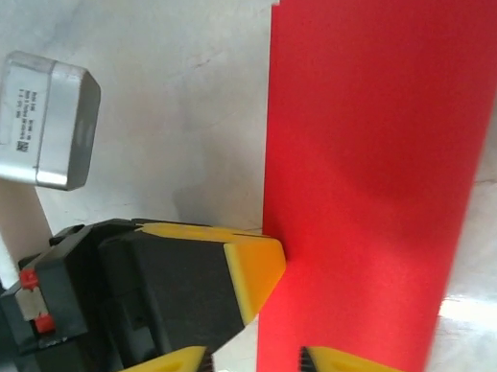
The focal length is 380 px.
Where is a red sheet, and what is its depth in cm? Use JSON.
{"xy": [384, 77], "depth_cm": 13.2}
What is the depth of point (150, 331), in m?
0.144
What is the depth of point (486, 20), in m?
0.112
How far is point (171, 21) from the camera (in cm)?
17.3
